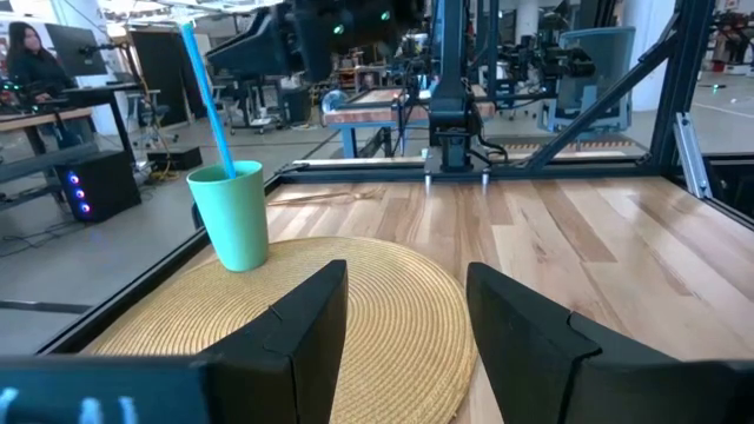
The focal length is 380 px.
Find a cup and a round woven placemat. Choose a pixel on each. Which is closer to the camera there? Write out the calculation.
Cup: at (229, 199), depth ≈ 42.4 cm
Round woven placemat: at (409, 352), depth ≈ 32.5 cm
Compare the depths: 32.5 < 42.4
Closer: round woven placemat
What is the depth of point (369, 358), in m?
0.323
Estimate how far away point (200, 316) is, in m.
0.394
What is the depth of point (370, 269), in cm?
45.7
